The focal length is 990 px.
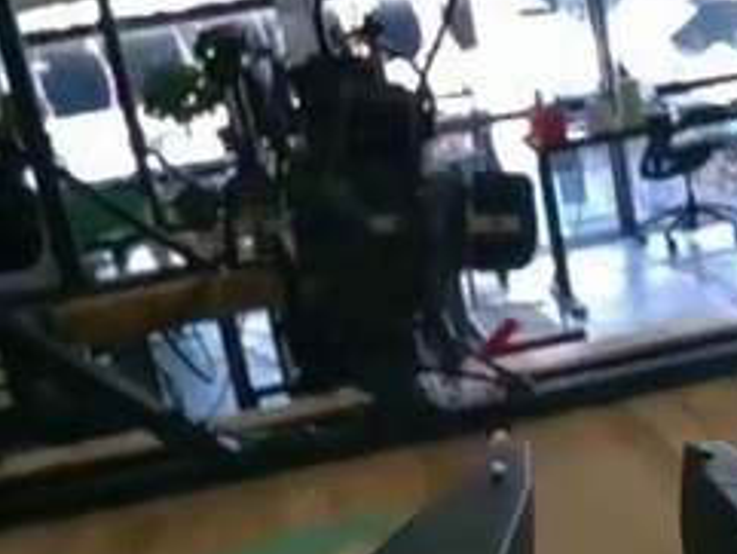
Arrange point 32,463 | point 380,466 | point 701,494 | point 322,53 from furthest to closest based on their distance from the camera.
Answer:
1. point 32,463
2. point 380,466
3. point 322,53
4. point 701,494

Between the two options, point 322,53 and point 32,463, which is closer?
point 322,53

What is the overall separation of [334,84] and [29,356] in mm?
311

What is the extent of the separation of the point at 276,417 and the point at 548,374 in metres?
0.227

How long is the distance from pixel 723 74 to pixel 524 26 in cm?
97.3

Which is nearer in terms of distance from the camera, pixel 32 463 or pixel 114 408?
pixel 114 408

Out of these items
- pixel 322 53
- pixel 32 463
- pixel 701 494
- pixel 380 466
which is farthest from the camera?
pixel 32 463

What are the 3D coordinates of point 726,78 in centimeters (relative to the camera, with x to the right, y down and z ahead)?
(170.4, -95.1, 458.9)

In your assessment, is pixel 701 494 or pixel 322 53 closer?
pixel 701 494

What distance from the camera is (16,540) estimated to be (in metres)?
0.745

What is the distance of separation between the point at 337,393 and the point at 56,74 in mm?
2911

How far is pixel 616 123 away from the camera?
4645mm

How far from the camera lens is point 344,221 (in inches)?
23.34

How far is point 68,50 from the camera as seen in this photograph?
3.451 meters

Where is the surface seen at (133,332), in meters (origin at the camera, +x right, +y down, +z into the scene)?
(-0.404, 0.099, 1.840)

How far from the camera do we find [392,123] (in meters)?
0.617

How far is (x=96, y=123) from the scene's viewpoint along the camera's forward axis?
344.4 cm

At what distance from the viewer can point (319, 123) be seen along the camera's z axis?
646mm

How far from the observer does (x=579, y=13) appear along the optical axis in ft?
15.093

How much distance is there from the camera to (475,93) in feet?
15.462

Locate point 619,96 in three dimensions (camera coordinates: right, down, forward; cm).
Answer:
(118.9, -85.3, 462.7)

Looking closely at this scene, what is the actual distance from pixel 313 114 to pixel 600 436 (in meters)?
0.300

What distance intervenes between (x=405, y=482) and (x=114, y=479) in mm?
229
